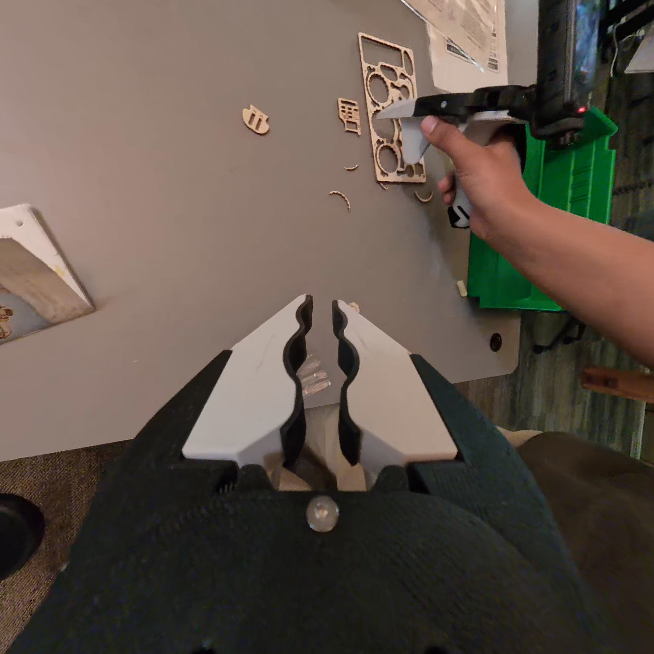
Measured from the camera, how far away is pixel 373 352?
0.313 feet

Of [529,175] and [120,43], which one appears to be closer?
[120,43]

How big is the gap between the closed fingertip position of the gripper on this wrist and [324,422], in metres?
0.257

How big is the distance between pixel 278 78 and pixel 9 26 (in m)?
0.206

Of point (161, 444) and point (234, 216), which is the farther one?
point (234, 216)

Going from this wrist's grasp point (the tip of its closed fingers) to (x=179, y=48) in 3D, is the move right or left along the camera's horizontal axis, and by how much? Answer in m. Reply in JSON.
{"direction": "left", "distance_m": 0.133}

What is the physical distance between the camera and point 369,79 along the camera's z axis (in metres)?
0.340

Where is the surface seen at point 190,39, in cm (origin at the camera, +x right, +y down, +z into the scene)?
(-12.5, -26.3, 25.1)

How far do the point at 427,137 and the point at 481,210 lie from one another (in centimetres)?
9.3

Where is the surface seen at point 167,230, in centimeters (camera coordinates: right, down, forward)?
(-14.7, -8.9, 25.4)

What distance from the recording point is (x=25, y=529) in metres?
0.721

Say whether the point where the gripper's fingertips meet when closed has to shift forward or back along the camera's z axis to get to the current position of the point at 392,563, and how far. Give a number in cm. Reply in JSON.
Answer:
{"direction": "back", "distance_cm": 10.8}

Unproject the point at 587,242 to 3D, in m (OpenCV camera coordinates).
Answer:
(0.237, -0.077, 0.249)

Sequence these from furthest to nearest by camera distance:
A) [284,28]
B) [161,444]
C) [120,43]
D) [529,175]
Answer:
[529,175] > [284,28] > [120,43] > [161,444]

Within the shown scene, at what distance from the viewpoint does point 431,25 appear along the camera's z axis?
0.378 m

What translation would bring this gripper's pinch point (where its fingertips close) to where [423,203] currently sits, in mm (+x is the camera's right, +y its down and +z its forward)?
(139, -163, 243)

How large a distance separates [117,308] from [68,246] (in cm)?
5.9

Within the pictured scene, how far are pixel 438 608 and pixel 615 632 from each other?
0.221m

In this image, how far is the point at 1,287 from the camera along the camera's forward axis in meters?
0.179

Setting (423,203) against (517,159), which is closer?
(517,159)

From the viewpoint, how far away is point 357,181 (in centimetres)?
34.3

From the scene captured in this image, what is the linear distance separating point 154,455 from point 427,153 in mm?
469

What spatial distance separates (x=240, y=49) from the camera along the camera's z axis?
27.1 centimetres

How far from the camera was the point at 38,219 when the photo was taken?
213 mm

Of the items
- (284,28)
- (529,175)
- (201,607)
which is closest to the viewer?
(201,607)

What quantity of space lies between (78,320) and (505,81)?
2.248 ft

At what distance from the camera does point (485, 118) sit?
248 mm
